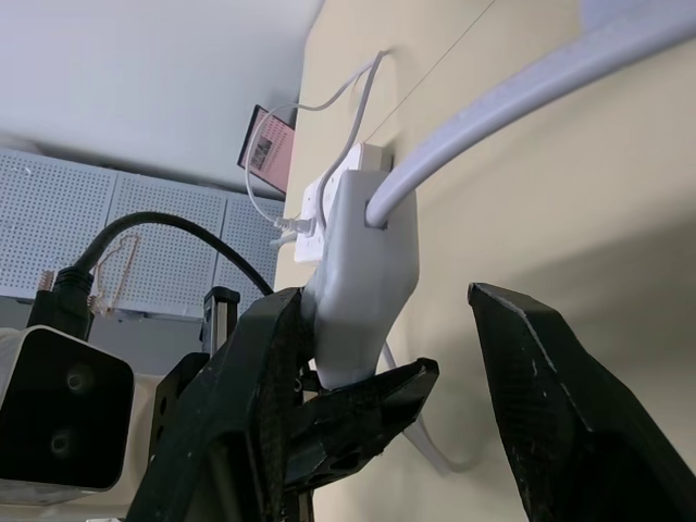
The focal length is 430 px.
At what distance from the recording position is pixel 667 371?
119 mm

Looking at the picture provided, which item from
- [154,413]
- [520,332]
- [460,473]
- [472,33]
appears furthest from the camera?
[472,33]

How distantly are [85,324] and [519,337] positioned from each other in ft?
0.482

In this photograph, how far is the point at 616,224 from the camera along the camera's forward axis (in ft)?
0.467

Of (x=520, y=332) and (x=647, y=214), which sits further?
(x=647, y=214)

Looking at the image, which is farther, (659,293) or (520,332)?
(659,293)

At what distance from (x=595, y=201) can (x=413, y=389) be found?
0.106m

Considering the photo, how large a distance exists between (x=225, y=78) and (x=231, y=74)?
1.7 centimetres

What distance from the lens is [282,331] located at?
0.257 ft

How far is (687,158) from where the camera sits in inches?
4.89

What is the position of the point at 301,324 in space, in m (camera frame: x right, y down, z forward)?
(-0.009, 0.014, 0.096)

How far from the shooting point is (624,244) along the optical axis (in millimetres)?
138

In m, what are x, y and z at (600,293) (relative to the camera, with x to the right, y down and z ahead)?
(0.087, 0.011, 0.143)

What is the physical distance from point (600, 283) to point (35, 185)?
1.300 m

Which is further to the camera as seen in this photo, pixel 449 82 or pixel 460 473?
pixel 449 82

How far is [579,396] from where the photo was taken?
0.202ft

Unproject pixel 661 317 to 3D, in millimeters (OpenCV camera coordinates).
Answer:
(93, 16, 123)

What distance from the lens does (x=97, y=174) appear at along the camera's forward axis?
1.129m

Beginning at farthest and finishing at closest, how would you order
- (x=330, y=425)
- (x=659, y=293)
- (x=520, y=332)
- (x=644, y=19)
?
(x=659, y=293)
(x=330, y=425)
(x=520, y=332)
(x=644, y=19)

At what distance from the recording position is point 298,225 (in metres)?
0.419

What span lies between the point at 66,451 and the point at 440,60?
0.941 ft

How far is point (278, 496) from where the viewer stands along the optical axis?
0.240 feet

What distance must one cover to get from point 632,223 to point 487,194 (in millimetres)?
79
